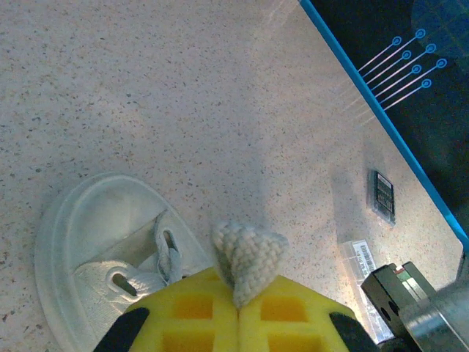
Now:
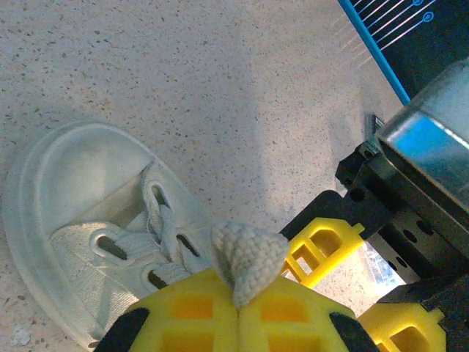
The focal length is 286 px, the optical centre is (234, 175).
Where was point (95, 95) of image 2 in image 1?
[121, 148]
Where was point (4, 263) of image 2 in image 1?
[29, 293]
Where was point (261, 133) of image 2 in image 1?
[266, 185]
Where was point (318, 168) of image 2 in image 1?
[320, 220]
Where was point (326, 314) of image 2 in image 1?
on the gripper
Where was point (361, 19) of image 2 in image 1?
[365, 82]
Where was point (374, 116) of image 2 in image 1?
[377, 172]
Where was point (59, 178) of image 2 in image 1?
[87, 221]
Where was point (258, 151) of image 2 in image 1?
[262, 202]
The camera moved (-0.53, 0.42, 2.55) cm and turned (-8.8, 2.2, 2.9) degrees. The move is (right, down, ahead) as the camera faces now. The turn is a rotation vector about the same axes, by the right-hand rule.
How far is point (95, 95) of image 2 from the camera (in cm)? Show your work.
Match in image 1: (121, 148)
Lens distortion: small
Corrected for the turn = (121, 148) rotated by (8.8, -2.2, -2.9) degrees = (103, 108)
Disparity in y = 108 - 95 = 13 px
Pixels from centre = 108 - 175 = -67 px
Depth = (focal length * move down - pixels from centre * move ahead) / disparity = (286 * 0.42 - (-67) * 2.55) / 13 = (120.12 - (-170.85)) / 13 = 290.97 / 13 = 22.4 cm
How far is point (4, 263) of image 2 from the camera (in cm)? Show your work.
Match in image 1: (29, 293)
Lens distortion: small
Corrected for the turn = (29, 293) rotated by (8.8, -2.2, -2.9) degrees = (28, 257)
Disparity in x = 28 - 4 = 24 px
Pixels from centre = 28 - 234 = -206 px
Depth = (focal length * move right - pixels from centre * move ahead) / disparity = (286 * (-0.53) - (-206) * 2.55) / 24 = (-151.58 - (-525.3)) / 24 = 373.72 / 24 = 15.6 cm
